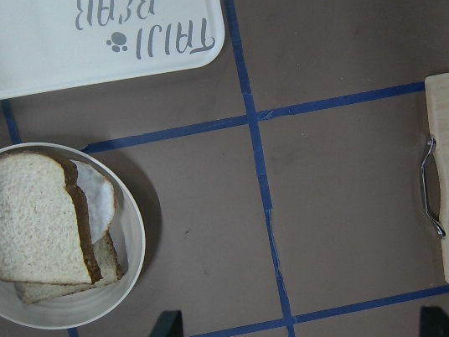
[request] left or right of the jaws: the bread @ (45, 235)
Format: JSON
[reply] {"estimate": "left"}
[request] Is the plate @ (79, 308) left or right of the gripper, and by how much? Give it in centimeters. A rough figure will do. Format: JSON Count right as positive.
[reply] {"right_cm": -22}
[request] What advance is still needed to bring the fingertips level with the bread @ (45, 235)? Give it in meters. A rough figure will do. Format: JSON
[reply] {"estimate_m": 0.22}
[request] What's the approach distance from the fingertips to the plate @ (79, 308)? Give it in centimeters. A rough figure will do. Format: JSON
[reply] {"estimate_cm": 25}
